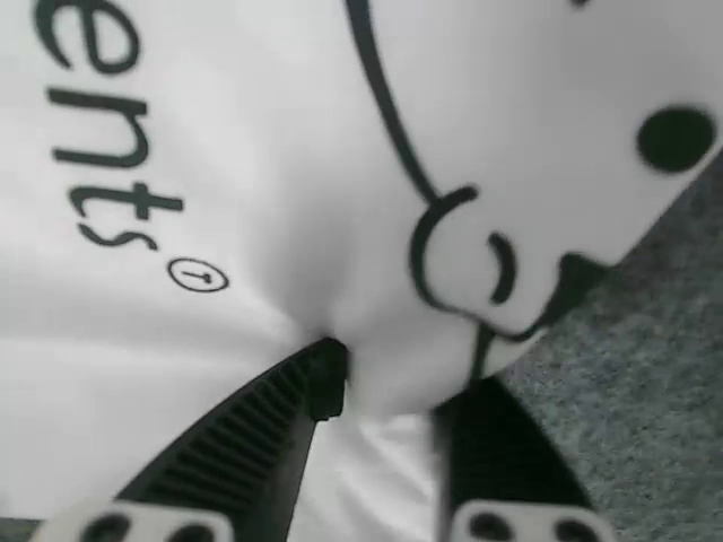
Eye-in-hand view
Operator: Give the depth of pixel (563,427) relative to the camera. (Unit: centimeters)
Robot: 13.5 centimeters
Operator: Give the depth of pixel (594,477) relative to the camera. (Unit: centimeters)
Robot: 14.8 centimeters
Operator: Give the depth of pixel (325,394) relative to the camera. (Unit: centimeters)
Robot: 11.7 centimeters
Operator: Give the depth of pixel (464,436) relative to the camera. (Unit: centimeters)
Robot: 9.6 centimeters
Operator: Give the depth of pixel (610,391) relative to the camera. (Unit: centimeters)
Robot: 12.8 centimeters
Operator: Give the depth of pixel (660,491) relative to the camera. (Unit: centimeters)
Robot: 15.3 centimeters
